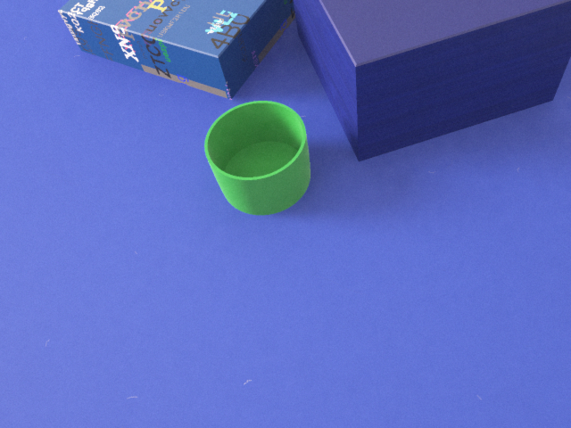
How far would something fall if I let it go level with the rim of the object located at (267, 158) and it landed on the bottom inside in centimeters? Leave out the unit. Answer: 3
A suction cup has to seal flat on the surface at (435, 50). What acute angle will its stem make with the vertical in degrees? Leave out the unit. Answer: 90
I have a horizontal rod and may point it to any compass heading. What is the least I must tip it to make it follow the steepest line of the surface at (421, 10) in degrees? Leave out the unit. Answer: 0
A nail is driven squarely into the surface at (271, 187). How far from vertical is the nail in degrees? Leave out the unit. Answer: 89
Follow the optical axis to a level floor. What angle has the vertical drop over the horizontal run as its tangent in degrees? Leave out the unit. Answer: 56
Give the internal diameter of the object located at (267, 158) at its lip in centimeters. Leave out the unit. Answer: 5
